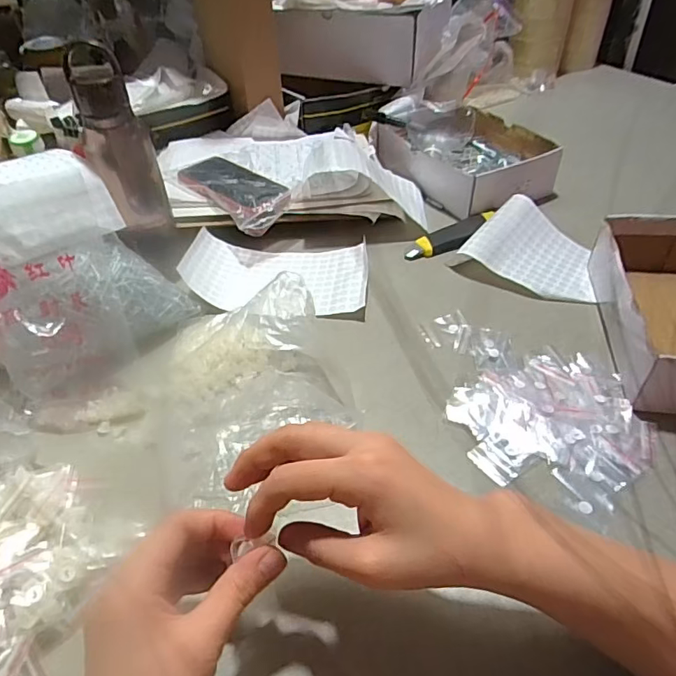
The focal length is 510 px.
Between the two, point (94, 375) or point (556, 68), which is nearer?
point (94, 375)

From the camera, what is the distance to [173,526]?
0.931 feet

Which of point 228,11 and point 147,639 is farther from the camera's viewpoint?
point 228,11

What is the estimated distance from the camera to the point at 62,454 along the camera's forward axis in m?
0.440

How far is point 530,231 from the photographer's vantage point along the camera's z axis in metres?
0.624

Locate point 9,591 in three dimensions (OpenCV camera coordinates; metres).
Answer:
(-0.212, 0.163, 0.323)

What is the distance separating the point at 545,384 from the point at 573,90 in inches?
32.86

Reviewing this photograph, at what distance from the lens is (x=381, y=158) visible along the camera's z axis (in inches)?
31.69

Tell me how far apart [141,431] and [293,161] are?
0.475 meters

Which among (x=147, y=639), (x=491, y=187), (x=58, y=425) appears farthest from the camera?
(x=491, y=187)

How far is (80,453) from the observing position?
0.439 m

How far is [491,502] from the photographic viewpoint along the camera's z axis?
278mm

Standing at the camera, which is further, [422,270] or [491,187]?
[491,187]

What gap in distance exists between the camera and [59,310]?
0.460 metres

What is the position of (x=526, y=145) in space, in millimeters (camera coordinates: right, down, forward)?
(274, -279, 749)

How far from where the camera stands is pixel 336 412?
1.499 ft

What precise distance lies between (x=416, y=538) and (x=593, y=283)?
442 millimetres

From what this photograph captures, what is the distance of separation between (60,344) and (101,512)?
0.552 ft

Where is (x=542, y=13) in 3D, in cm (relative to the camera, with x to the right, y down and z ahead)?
(40.2, -63.9, 102.1)

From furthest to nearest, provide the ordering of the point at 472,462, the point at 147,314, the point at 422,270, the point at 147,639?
the point at 422,270
the point at 147,314
the point at 472,462
the point at 147,639

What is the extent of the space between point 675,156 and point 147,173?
0.873 m

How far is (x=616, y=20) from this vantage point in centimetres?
127.4

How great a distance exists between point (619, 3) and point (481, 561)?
57.97 inches
